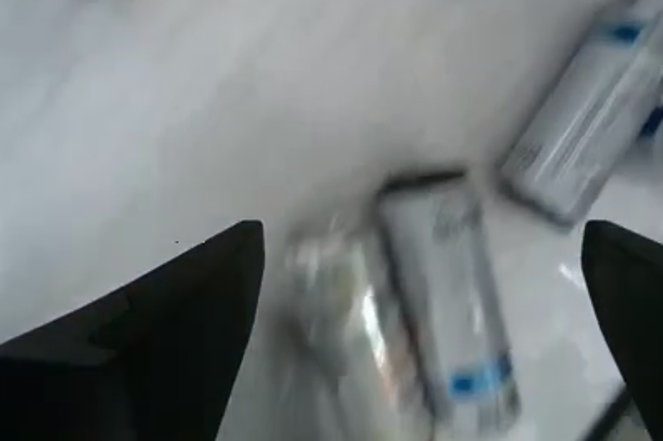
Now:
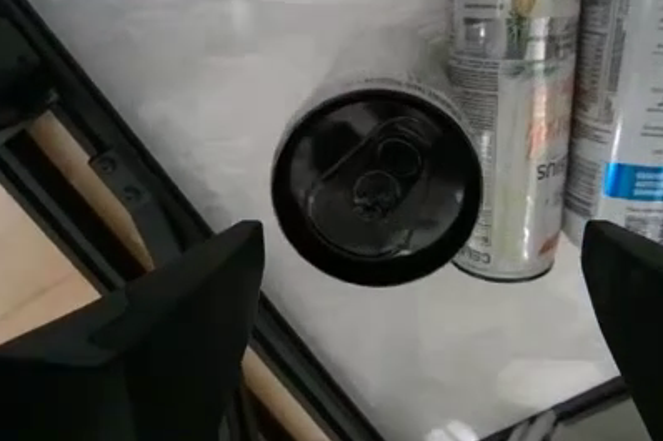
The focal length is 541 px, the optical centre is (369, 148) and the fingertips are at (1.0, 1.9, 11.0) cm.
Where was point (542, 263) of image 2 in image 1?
out of view
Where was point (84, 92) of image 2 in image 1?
out of view
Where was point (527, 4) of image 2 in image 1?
[347, 295]
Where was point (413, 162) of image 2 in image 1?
out of view
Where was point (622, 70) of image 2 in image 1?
[432, 310]
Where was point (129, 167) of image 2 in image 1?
out of view
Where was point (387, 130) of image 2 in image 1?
out of view
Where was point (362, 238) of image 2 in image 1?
out of view
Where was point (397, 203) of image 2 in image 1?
out of view
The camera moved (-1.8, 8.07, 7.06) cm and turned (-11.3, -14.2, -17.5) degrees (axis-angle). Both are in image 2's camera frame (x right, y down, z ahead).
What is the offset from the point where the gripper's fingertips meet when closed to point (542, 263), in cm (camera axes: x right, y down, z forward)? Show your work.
Match in image 1: out of view, so can't triangulate
Estimated depth ~ 25.0 cm
Right of the camera = (x - centre x) * depth / focal length = (542 - 369) * 25.0 / 541 = 8.0 cm
Down from the camera = (y - centre y) * depth / focal length = (263 - 148) * 25.0 / 541 = 5.3 cm
Offset = (right, down, depth) - fingertips = (8.0, 5.3, 25.0) - (1.0, 1.9, 11.0) = (7.0, 3.4, 14.0) cm
Between the fingers? no
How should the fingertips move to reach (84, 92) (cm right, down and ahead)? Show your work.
Match in image 1: out of view, so can't triangulate
Estimated depth ~ 27.6 cm
Right of the camera ~ -14.7 cm
Down from the camera ~ -2.9 cm
Offset = (right, down, depth) - fingertips = (-14.7, -2.9, 27.6) - (1.0, 1.9, 11.0) = (-15.7, -4.8, 16.6) cm
Between the fingers? no
